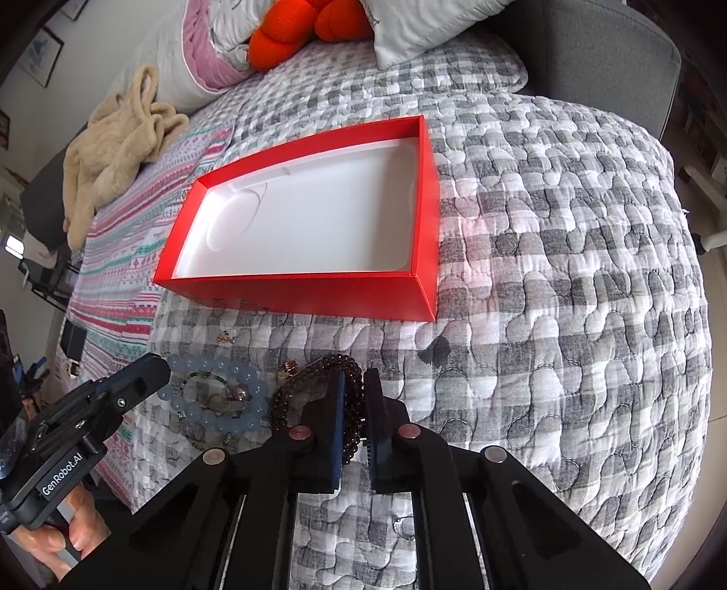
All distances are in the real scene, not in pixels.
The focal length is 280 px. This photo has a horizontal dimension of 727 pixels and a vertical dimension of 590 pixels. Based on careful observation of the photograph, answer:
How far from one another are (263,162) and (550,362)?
0.691 feet

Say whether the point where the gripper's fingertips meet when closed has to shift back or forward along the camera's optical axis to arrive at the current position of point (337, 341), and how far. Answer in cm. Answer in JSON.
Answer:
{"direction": "forward", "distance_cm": 3.0}

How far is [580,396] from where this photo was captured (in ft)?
0.324

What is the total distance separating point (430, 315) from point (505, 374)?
0.157ft

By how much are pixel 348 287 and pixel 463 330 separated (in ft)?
0.212

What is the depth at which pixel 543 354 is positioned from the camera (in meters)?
0.113

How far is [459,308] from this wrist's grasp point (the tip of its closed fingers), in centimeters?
6.4

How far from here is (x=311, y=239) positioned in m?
0.143

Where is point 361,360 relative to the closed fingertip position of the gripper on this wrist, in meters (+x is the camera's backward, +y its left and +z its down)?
(-0.019, -0.002, -0.008)

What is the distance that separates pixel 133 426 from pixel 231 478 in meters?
0.263

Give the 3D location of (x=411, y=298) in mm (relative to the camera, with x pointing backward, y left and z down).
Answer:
(-113, -23, -3)

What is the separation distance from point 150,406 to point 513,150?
1.232 feet

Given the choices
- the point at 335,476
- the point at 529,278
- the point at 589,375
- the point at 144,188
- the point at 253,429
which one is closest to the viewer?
the point at 335,476

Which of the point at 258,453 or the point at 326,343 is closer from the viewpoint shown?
the point at 258,453

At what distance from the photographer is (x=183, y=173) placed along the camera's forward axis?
44.9 centimetres

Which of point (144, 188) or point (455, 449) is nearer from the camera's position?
point (455, 449)

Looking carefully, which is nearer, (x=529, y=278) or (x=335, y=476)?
(x=335, y=476)

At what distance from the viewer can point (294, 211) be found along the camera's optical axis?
154 mm

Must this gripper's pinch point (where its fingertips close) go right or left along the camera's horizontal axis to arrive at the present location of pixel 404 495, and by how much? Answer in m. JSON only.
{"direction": "right", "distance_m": 0.023}

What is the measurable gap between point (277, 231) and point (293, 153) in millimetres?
54

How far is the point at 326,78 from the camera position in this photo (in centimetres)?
31.6

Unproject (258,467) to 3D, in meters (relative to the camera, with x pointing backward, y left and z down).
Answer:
(-0.063, 0.026, 0.043)

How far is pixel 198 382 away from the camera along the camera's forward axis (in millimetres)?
186

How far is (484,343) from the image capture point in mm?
127

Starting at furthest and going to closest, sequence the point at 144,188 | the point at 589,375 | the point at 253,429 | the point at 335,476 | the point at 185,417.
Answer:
1. the point at 144,188
2. the point at 185,417
3. the point at 253,429
4. the point at 589,375
5. the point at 335,476

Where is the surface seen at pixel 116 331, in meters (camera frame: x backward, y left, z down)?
(-0.367, 0.434, 0.044)

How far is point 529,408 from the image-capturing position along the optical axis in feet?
0.355
